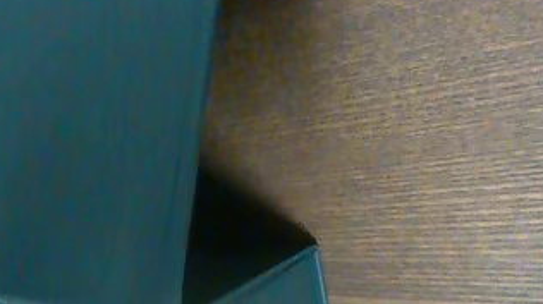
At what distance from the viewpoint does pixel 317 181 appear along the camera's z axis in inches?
8.49

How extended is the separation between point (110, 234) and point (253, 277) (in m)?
0.05

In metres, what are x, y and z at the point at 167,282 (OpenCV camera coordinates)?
(-0.029, 0.037, 0.156)

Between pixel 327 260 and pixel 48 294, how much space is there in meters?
0.10

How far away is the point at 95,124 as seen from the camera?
0.635 feet

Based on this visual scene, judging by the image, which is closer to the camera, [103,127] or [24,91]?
[103,127]

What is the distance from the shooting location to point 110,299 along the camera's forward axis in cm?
16.7

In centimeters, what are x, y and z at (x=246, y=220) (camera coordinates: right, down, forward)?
(-1.0, 2.9, 23.7)

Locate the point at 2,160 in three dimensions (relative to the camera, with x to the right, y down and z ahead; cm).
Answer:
(-10.3, 0.4, 22.0)

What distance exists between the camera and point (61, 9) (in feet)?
0.74

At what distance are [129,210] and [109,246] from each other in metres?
0.01

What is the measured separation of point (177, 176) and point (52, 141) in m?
0.06

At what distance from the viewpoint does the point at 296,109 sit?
215 millimetres

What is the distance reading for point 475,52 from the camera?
176 millimetres

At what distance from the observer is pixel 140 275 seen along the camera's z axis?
16.3 centimetres

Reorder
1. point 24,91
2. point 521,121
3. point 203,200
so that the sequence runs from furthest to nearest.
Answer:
point 203,200 > point 24,91 > point 521,121

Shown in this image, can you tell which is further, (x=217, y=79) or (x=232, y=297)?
(x=217, y=79)

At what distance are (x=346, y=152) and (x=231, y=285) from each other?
6.6 cm

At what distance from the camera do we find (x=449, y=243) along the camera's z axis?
0.626 ft

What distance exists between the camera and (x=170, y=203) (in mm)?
164

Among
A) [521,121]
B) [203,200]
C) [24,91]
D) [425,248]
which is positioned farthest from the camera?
[203,200]

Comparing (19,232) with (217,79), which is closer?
(19,232)

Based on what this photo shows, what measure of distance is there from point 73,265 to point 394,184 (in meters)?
0.11
